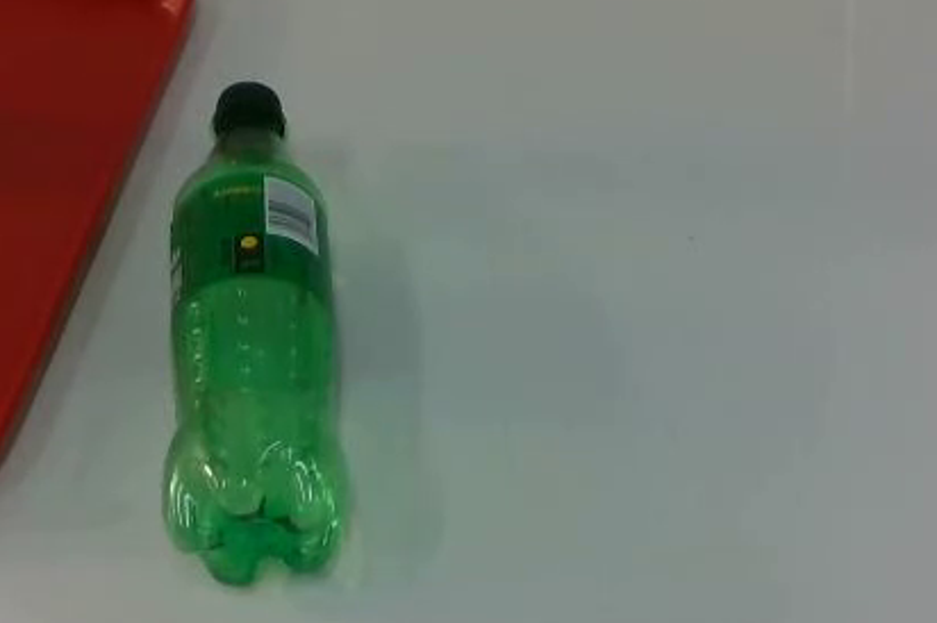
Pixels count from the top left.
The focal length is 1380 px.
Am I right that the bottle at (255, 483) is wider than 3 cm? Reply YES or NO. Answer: YES
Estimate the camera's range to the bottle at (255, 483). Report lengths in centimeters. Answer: 46.5
